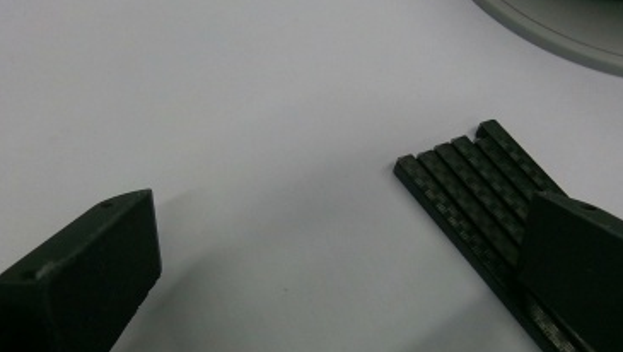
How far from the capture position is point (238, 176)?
0.387 ft

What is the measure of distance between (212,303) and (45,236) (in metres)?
0.06

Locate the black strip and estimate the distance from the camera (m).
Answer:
(471,185), 0.113 m

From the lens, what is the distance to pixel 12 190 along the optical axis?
0.376 feet

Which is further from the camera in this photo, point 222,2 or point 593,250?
point 222,2

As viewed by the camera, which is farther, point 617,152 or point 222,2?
point 222,2

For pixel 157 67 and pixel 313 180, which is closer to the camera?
pixel 313 180

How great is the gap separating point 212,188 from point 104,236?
51 millimetres

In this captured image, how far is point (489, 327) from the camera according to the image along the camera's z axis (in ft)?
0.32

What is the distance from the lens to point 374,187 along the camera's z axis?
117 mm

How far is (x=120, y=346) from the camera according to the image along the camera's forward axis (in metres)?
0.10

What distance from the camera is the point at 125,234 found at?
0.236 feet

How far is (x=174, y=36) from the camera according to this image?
0.481 ft

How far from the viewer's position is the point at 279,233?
0.360 feet

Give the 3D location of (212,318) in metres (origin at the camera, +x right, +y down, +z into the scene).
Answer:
(-0.027, 0.038, 0.098)

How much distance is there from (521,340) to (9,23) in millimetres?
214

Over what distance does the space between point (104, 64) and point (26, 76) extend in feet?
0.09

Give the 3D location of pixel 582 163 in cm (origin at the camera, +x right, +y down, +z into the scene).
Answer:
(9.0, -0.4, 12.3)
